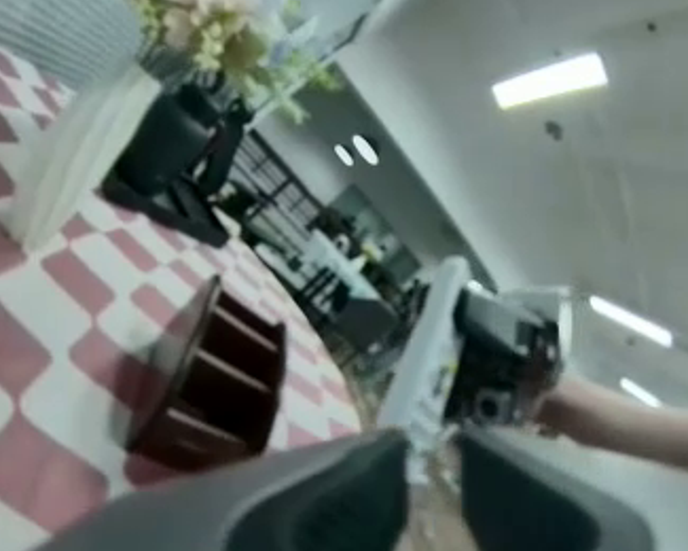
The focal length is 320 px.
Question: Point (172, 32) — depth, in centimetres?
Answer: 20.6 cm

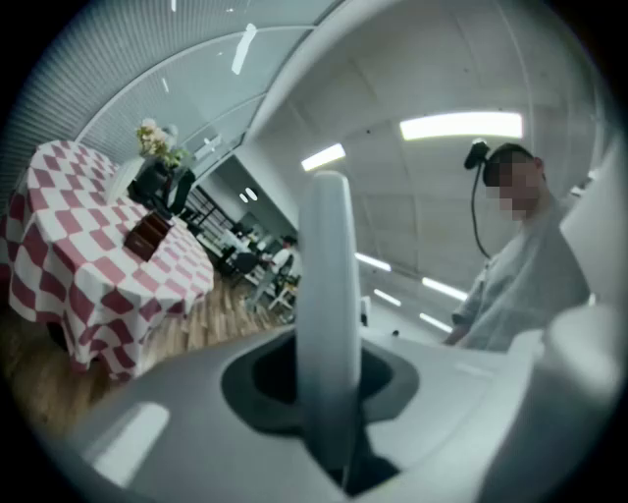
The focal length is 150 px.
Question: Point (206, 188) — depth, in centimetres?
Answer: 374.5 cm

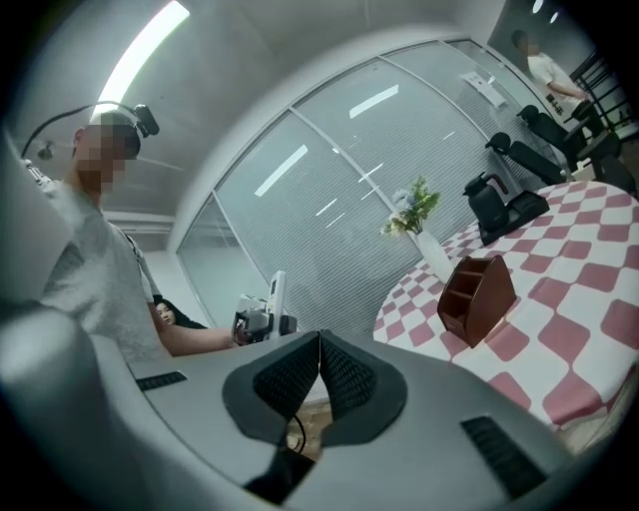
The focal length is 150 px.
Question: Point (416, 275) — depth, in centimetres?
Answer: 69.6 cm

